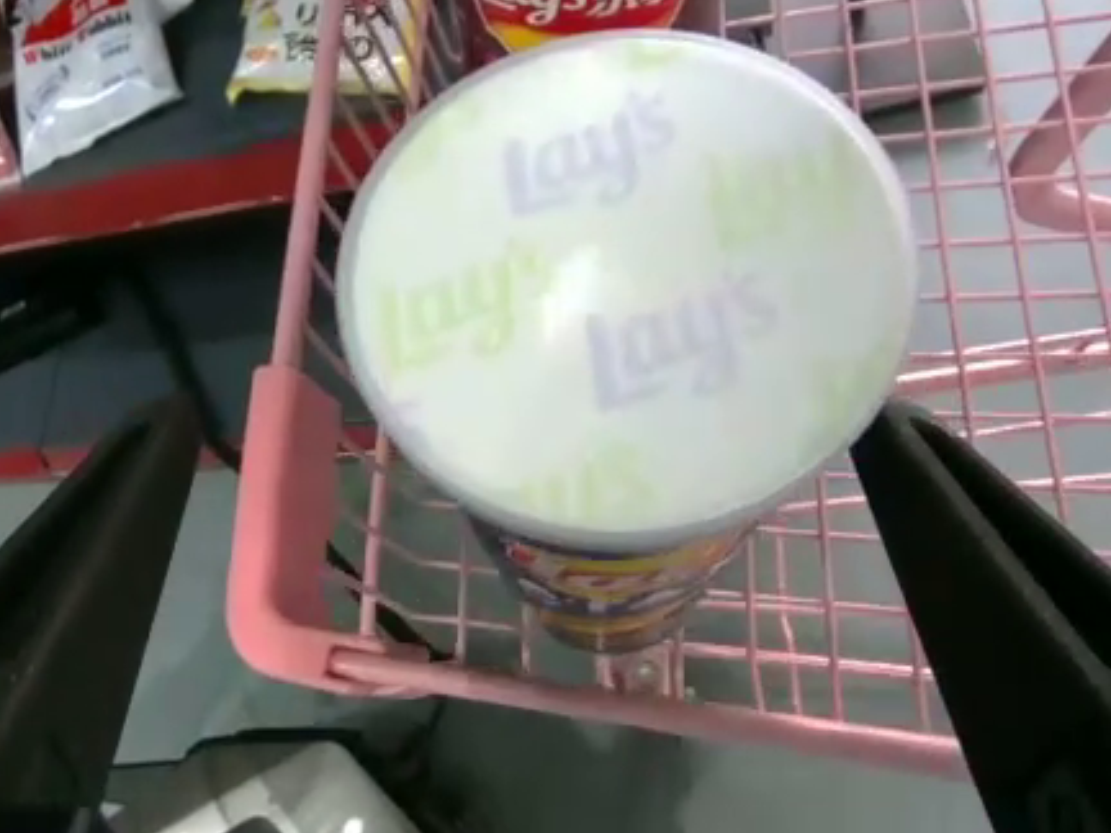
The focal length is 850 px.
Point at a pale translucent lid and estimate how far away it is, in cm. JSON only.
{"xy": [626, 258], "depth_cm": 8.8}
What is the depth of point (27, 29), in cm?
58.5
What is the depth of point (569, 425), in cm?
8.7
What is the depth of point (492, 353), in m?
0.089
